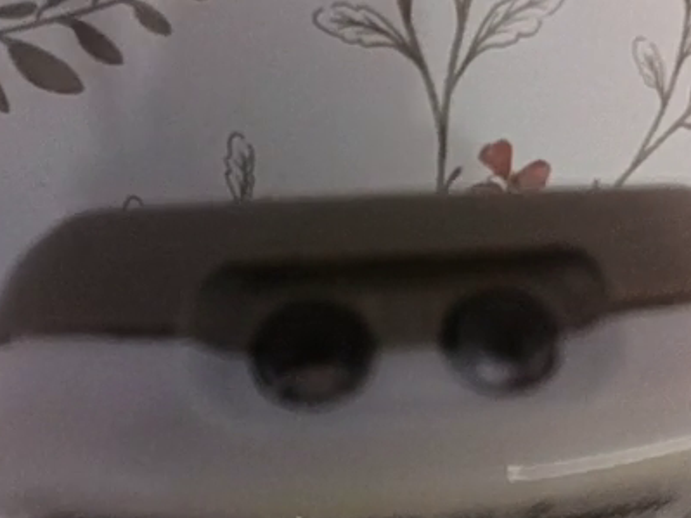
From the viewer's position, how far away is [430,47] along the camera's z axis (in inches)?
3.27

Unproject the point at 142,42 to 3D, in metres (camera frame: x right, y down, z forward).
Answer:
(-0.030, -0.031, 0.079)

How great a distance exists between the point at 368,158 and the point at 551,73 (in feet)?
0.106

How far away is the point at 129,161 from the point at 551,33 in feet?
0.224

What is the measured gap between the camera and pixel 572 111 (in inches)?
3.49

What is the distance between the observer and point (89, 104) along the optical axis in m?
0.082

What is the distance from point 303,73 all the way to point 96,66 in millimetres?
31

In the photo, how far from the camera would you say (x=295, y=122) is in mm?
86

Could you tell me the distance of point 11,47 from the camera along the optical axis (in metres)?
0.077

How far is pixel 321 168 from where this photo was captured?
89mm

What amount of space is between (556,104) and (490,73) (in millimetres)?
13

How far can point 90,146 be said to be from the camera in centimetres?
8.4

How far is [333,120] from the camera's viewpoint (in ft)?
0.283

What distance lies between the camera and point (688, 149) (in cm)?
9.3

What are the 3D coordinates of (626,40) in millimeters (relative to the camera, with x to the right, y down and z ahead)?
(46, -36, 85)

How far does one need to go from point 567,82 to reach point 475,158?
0.020 m

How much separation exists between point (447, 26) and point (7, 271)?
8.2cm

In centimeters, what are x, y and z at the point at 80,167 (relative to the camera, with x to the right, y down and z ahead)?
(-4.1, -1.4, 8.5)
